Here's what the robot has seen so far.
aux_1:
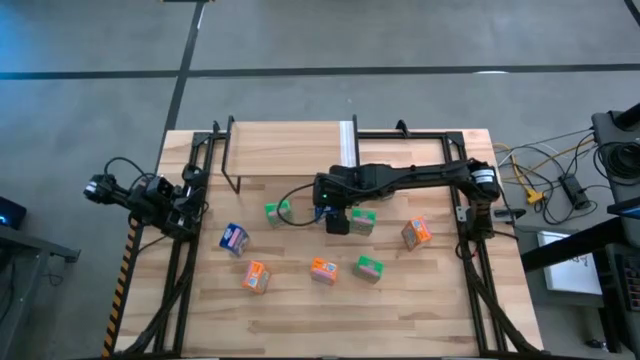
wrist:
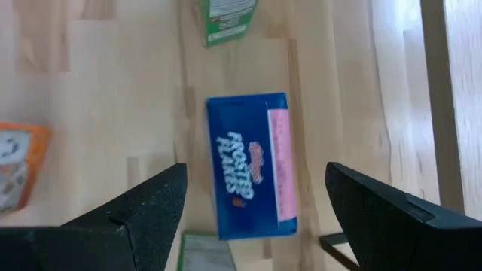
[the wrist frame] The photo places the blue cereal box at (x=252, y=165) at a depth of 11.6 centimeters.
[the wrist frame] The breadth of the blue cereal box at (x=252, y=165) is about 3.9 centimeters.
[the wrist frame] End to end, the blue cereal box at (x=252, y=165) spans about 6.9 centimeters.
